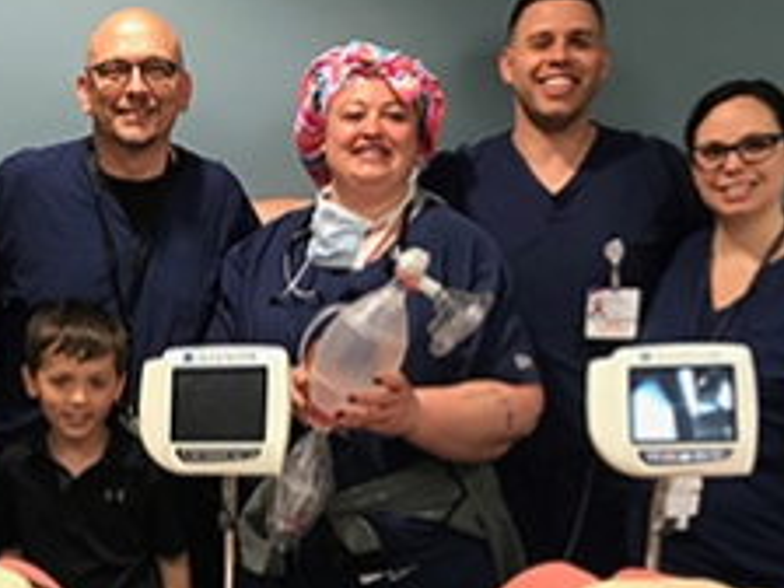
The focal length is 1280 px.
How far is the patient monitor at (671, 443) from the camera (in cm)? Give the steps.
Edge pixels: (654, 344), (654, 571)
Physical span ≈ 34.3 cm
Span in pixels = 571 − 344 = 227 px
Depth = focal length × physical span ÷ span in pixels = 1280 × 34.3 ÷ 227 = 193.4 cm
